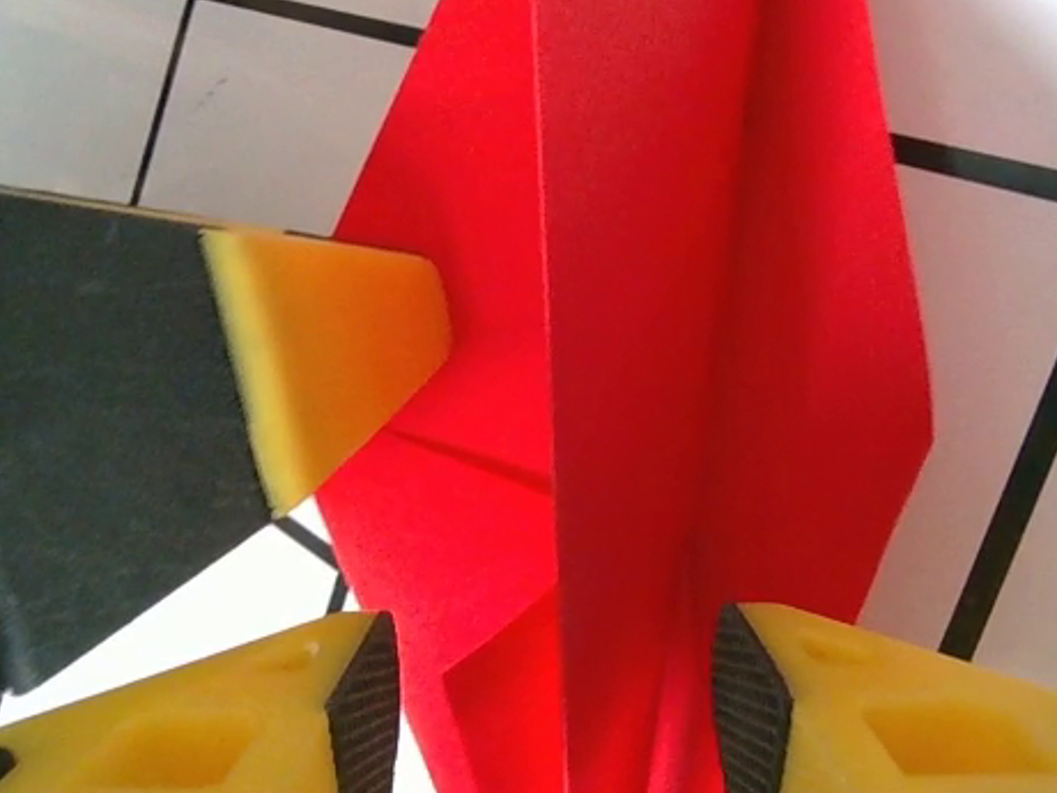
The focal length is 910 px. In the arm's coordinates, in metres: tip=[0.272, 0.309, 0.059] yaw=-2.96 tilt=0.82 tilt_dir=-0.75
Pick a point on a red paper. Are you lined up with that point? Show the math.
Red paper: at (633, 150)
Where the gripper would land if lowered straight down: (650, 624)
Offset right in the image ≈ 0.008 m
Offset up in the image ≈ 0.053 m
Image right, in the arm's axes = (cos(yaw), sin(yaw)) = (cos(-2.96), sin(-2.96)) = (-0.984, -0.181)
Image up, in the arm's axes = (-sin(yaw), cos(yaw)) = (0.181, -0.984)
Move = offset right × image right + offset up × image up = 0.008 × (-0.984, -0.181) + 0.053 × (0.181, -0.984) = (0.002, -0.054) m
Goal = tip + move = (0.272, 0.309) + (0.002, -0.054) = (0.274, 0.255) m
Length of the move = √(0.002² + (-0.054)²) = 0.054 m
Lined up (within 0.02 m)? 0.054 ≥ 0.02, so no
